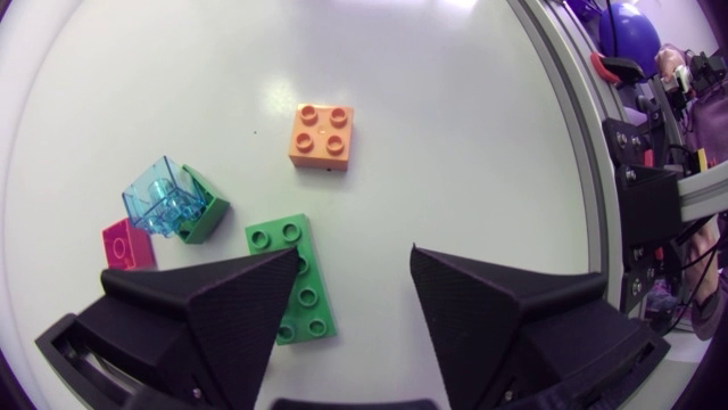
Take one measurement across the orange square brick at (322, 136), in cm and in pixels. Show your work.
True size ~ 3.0 cm
Opposite edges: (291, 134), (349, 138)
Size in pixels = sqrt((349 - 291)**2 + (138 - 134)**2) = 58 px
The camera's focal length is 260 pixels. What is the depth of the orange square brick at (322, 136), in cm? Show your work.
Depth = focal length * true size / size in pixels = 260 * 3.0 / 58 = 13.4 cm
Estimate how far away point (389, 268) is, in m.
0.137
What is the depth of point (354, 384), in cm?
12.0
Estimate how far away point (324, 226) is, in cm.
14.0
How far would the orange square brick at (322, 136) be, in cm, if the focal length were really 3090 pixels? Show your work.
Depth = focal length * true size / size in pixels = 3090 * 3.0 / 58 = 159.8 cm
